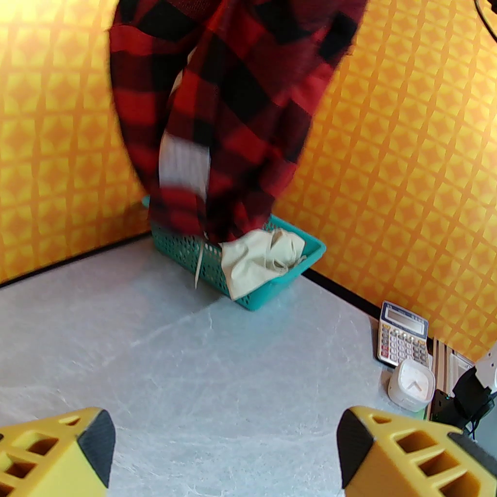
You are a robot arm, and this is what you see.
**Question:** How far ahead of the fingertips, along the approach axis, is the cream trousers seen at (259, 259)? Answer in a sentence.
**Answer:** Looking down the gripper's axis, the fingertips are behind the cream trousers by 39.8 centimetres.

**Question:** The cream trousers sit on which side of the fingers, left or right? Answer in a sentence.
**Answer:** Relative to the end effector, the cream trousers falls on the right.

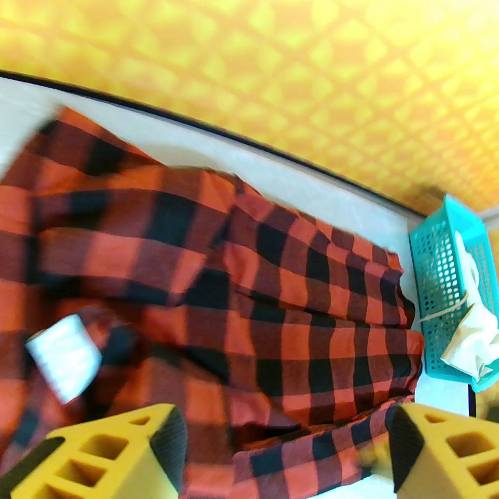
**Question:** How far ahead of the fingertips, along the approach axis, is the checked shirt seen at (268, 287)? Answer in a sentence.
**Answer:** Looking down the gripper's axis, the fingertips are behind the checked shirt by 25.2 centimetres.

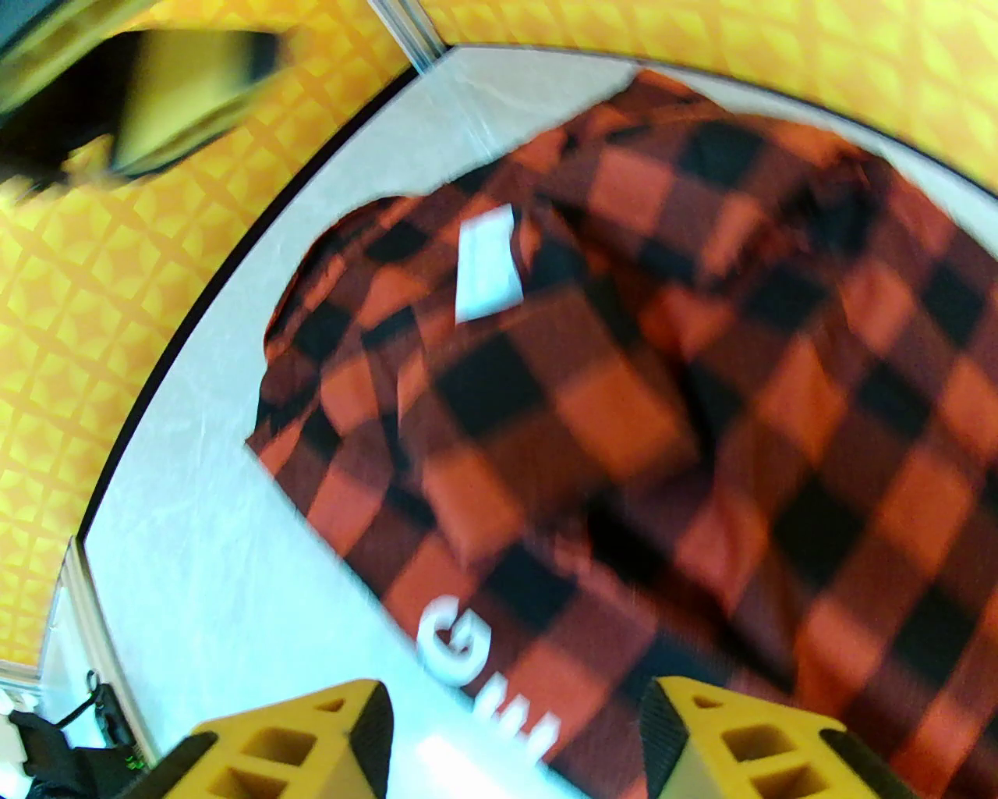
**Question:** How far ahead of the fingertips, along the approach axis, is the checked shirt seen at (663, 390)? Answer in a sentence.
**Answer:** Looking down the gripper's axis, the fingertips are behind the checked shirt seen at (663, 390) by 13.5 centimetres.

